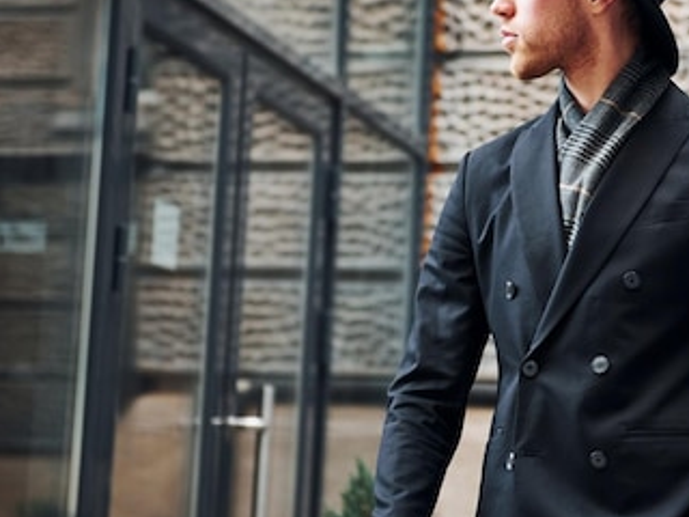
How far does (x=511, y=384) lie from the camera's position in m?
3.02

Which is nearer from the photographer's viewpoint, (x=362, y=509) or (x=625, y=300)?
(x=625, y=300)

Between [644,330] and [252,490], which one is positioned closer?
[644,330]

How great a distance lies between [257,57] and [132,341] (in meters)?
1.19

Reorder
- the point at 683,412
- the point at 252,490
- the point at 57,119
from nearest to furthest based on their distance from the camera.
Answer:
the point at 683,412 → the point at 57,119 → the point at 252,490

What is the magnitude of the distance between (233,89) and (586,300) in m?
3.96

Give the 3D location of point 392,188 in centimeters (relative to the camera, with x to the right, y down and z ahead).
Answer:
(17, -25, 793)

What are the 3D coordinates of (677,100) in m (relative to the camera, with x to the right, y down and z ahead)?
(0.46, -0.22, 3.11)

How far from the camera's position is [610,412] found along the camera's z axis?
2.91 metres

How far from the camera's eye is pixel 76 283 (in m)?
5.96

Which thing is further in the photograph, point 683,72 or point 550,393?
point 683,72

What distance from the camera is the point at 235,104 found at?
22.4 feet

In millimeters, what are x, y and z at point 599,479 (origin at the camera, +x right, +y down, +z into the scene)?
(330, 286, 2897)

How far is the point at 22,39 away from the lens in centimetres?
572

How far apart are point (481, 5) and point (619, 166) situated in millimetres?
4981

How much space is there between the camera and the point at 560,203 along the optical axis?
121 inches

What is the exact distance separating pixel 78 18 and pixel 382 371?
7.70ft

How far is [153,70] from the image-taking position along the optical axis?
6.31 m

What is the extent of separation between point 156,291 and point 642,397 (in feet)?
11.7

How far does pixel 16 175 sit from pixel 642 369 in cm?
309

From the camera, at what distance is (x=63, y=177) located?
19.4 feet

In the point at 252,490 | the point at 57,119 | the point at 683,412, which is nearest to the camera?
the point at 683,412

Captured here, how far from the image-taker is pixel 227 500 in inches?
271
